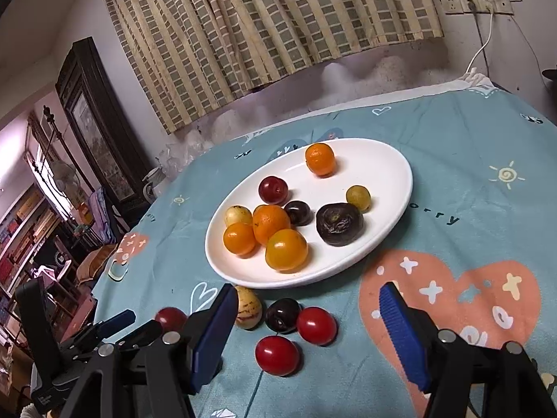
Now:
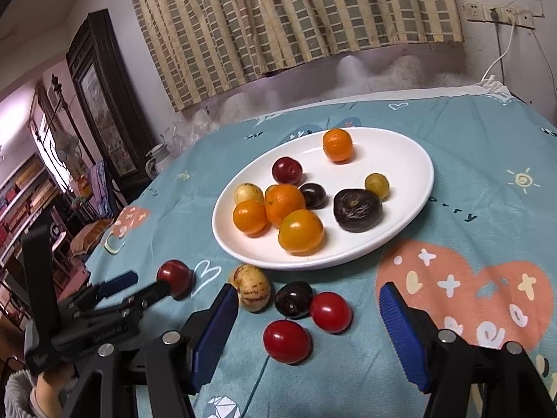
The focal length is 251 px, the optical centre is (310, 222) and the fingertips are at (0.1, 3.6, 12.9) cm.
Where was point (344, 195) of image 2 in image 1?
[326, 211]
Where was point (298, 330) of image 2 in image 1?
[287, 344]
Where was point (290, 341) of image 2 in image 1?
[281, 355]
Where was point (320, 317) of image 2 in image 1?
[306, 331]
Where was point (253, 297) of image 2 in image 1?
[245, 316]
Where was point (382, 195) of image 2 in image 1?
[363, 207]
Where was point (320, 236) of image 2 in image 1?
[304, 253]
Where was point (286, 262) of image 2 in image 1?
[274, 281]
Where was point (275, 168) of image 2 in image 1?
[261, 188]
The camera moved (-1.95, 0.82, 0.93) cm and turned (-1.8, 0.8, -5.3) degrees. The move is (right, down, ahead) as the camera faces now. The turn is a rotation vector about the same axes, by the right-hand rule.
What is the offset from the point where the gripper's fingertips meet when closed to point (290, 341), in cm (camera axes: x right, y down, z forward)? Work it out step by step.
Match in image 1: (281, 355)
Lens distortion: too large to triangulate
Estimated depth ≈ 15.0 cm
Right of the camera ≈ -1.3 cm
Down from the camera ≈ 7.8 cm
Offset = (right, down, depth) - fingertips = (-1.3, 7.8, 15.0) - (0.1, 3.6, 12.9) = (-1.4, 4.2, 2.1) cm
Between the fingers? no
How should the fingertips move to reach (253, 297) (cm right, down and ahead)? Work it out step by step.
Match in image 1: (245, 316)
Lens distortion: too large to triangulate
Estimated depth ≈ 19.1 cm
Right of the camera ≈ -4.6 cm
Down from the camera ≈ 6.0 cm
Offset = (right, down, depth) - fingertips = (-4.6, 6.0, 19.1) - (0.1, 3.6, 12.9) = (-4.7, 2.4, 6.2) cm
Between the fingers? no
